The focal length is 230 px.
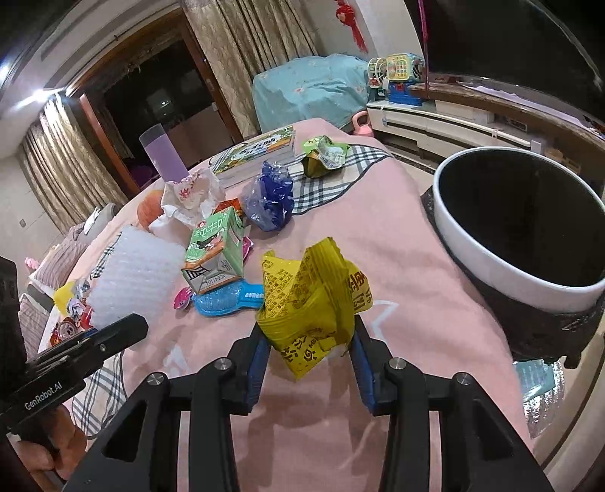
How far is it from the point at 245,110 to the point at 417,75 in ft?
5.496

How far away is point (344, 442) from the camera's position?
92 mm

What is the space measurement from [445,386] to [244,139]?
8.367ft

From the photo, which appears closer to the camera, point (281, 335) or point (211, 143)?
point (281, 335)

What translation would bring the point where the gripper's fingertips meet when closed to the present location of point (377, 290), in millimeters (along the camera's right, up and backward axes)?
(46, 16, -21)

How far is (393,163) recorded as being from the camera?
0.263m

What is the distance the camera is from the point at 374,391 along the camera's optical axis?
67mm

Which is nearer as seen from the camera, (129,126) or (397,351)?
(397,351)

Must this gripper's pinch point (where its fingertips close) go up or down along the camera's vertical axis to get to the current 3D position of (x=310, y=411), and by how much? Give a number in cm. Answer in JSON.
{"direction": "down", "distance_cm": 4.8}

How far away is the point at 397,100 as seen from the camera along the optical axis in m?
1.116

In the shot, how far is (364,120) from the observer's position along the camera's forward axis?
1.435 metres

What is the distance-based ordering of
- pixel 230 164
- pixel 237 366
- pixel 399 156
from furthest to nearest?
pixel 399 156
pixel 230 164
pixel 237 366

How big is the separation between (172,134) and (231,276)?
389.7 cm

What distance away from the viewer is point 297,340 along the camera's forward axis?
0.096 m

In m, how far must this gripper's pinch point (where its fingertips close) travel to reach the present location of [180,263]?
0.095

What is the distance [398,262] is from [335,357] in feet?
0.262

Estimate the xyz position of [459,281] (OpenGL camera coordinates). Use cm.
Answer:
(9.9, -1.4, -12.8)

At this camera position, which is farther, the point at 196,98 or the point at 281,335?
the point at 196,98

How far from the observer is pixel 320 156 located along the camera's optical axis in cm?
27.2

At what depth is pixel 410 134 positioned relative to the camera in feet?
3.706

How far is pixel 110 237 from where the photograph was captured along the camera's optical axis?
1185 mm

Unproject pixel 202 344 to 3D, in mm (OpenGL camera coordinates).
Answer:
(-87, -70, -170)

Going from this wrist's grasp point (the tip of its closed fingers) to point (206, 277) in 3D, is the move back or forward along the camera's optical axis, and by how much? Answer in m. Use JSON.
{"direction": "forward", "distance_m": 0.051}

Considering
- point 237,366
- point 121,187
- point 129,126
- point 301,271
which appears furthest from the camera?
point 129,126

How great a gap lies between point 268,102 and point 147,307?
2114mm

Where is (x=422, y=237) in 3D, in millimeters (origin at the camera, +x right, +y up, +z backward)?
(87, 17, -160)

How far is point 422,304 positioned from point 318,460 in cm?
10.9
